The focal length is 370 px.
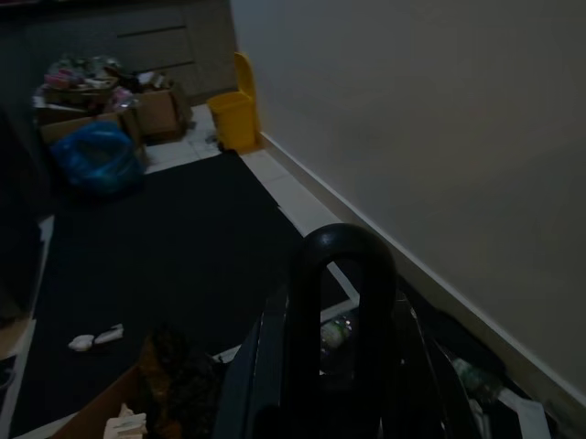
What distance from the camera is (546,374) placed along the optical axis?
710 mm

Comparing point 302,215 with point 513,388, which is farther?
point 302,215

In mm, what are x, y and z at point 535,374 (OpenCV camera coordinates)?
(484, 317, 730)

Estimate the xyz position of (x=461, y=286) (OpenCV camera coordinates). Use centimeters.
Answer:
(39.9, 16.7, 87.8)

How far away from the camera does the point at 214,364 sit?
0.69m

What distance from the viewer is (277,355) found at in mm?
74

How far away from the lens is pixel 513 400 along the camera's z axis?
29.47 inches

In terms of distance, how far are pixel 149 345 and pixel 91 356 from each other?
0.36m

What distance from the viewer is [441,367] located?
7.4 centimetres

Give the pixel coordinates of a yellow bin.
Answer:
(233, 113)

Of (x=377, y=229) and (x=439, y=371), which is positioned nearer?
(x=439, y=371)

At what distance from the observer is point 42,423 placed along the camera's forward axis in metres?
0.82

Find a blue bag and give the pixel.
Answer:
[96,158]

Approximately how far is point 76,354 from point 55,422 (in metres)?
0.18

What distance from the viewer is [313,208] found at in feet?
4.70

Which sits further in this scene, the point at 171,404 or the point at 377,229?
the point at 377,229

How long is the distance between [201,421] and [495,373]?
616 millimetres

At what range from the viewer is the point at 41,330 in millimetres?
1037

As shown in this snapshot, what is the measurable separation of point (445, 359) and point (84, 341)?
3.583ft
